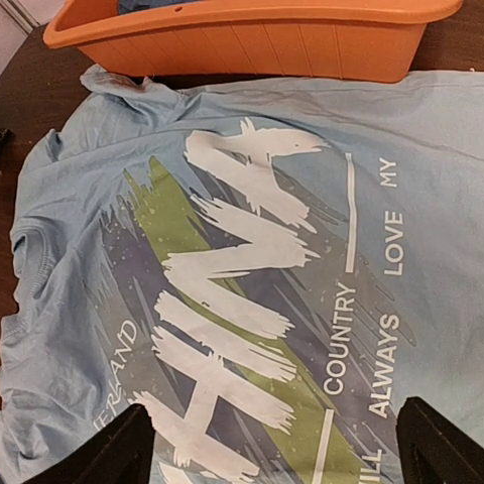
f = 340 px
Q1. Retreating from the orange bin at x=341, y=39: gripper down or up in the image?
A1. down

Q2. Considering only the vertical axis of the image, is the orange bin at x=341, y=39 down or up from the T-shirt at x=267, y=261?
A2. up

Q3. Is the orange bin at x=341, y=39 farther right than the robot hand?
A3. yes

